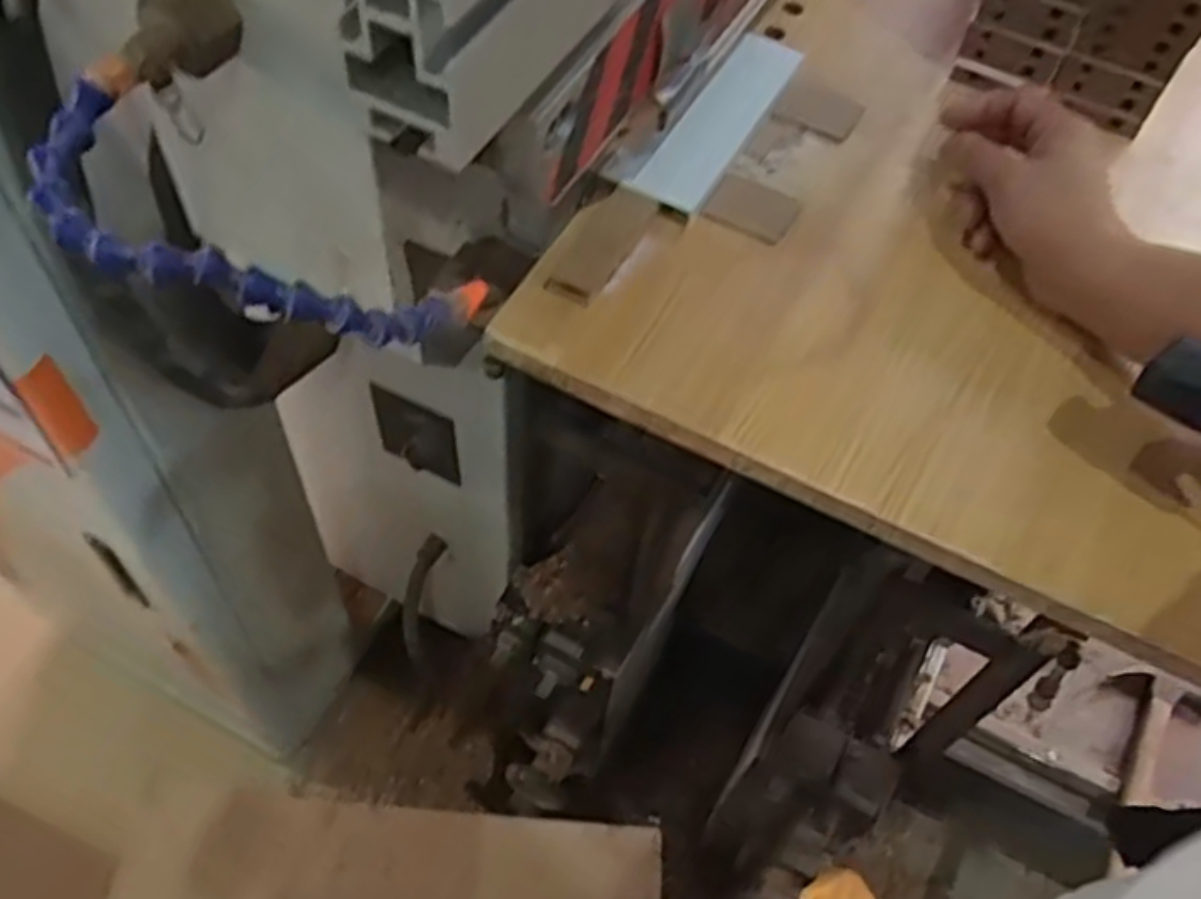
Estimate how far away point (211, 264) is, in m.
0.38
